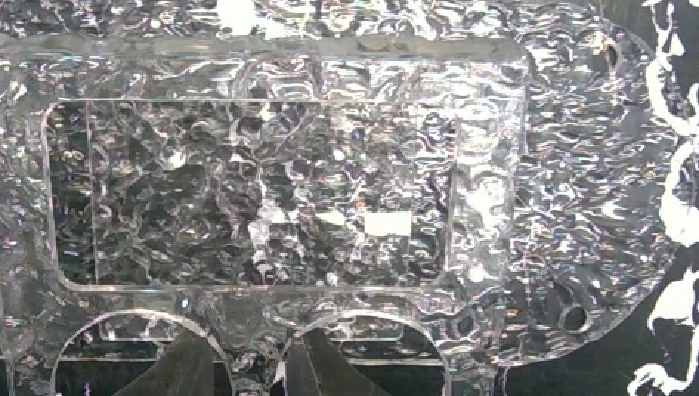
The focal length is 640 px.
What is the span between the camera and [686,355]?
0.23 meters

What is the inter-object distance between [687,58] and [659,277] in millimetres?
70

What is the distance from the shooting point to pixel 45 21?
192mm

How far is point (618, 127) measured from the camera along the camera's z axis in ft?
0.71

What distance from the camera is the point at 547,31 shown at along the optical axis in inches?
8.31

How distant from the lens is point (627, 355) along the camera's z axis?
0.760 feet

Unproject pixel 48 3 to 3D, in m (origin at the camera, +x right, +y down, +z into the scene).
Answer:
(-0.093, -0.060, 0.191)

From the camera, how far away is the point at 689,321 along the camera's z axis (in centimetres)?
23.2

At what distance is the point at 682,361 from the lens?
0.768ft

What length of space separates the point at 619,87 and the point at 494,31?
4.4 centimetres

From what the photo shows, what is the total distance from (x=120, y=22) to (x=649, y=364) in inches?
8.30

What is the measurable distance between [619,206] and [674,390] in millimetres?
71

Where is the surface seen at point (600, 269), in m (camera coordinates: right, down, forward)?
(0.083, 0.025, 0.225)

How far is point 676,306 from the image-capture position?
23.1cm

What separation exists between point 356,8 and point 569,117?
76mm

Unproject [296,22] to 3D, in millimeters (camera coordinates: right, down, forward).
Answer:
(-17, -53, 201)

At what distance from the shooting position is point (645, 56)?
0.706 ft

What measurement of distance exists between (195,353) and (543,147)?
0.456 feet
